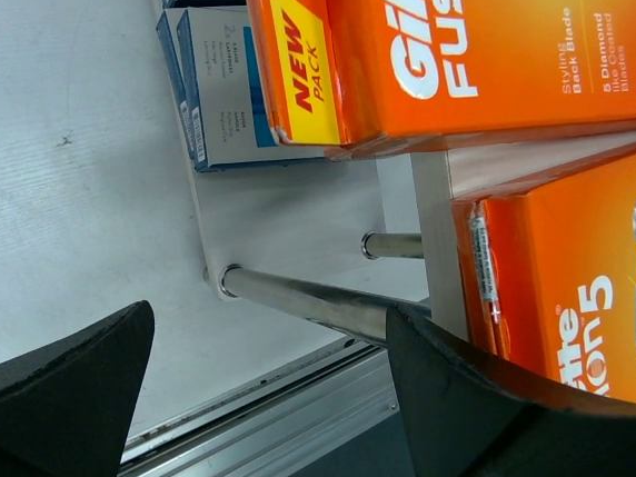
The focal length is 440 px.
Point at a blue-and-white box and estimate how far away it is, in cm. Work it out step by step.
Pixel: (229, 129)
Edges: (239, 12), (259, 165)
Size in the image = sqrt((259 - 239)^2 + (165 - 12)^2) = 154 px
Actual size ≈ 11.2 cm
Depth = focal length * actual size / size in the image = 440 * 11.2 / 154 = 32.0 cm
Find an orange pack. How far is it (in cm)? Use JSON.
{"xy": [373, 71], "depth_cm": 8.7}
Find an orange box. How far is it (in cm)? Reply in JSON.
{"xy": [550, 242], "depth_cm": 11.2}
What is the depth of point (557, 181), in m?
0.113
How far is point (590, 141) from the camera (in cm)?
14.3
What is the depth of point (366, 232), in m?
0.466
